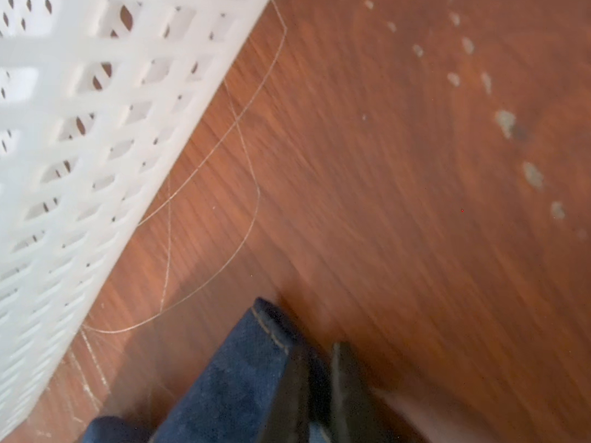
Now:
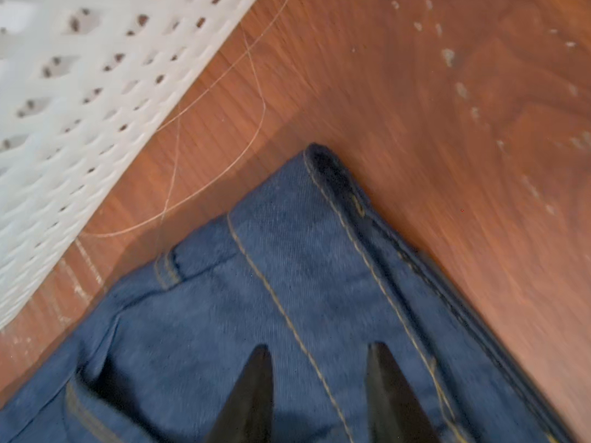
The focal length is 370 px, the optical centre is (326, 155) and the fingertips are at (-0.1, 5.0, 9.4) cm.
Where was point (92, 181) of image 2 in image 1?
[87, 277]
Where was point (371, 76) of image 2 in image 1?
[391, 153]
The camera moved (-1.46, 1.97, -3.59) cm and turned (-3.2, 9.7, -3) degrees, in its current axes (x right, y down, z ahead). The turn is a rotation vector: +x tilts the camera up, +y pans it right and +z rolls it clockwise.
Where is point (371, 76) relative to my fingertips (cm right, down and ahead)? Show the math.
Same point in image 1: (391, 153)
Lens distortion: small, but non-square pixels can throw off triangulation
Depth ≈ 12.3 cm
Right of the camera = (x − centre x) × depth ÷ focal length = (371 − 326) × 12.3 ÷ 370 = 1.5 cm
Down from the camera = (y − centre y) × depth ÷ focal length = (76 − 155) × 12.3 ÷ 370 = -2.6 cm
Offset = (right, down, depth) − fingertips = (1.5, -2.6, 12.3) − (-0.1, 5.0, 9.4) = (1.6, -7.6, 2.9) cm
Between the fingers? no
